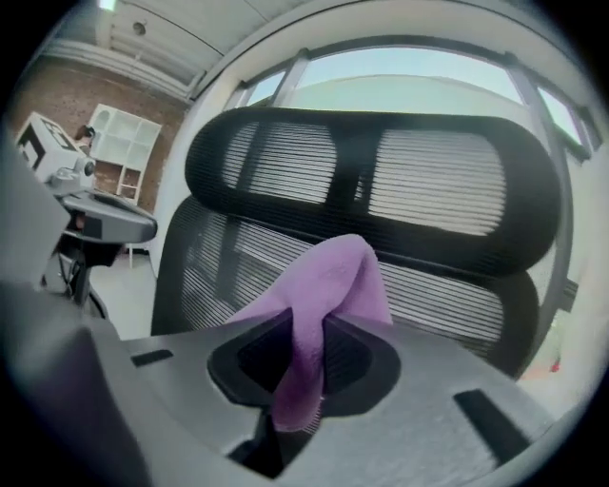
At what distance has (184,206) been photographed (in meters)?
0.211

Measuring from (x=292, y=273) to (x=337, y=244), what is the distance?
0.041 metres

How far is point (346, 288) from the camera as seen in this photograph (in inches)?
4.01

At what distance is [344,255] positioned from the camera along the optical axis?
0.108 meters

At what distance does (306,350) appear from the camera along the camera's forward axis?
0.090 m

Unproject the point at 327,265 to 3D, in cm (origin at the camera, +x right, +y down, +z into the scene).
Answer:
(1.7, 1.9, 10.6)

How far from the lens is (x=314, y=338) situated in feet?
0.299

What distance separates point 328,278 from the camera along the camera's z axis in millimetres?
103

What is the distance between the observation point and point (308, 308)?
95 millimetres

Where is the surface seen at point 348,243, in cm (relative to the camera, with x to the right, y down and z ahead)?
(3.4, 0.3, 11.1)

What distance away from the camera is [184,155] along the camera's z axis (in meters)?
1.085

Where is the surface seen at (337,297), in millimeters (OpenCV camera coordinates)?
(23, 41, 98)

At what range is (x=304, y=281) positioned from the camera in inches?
4.06
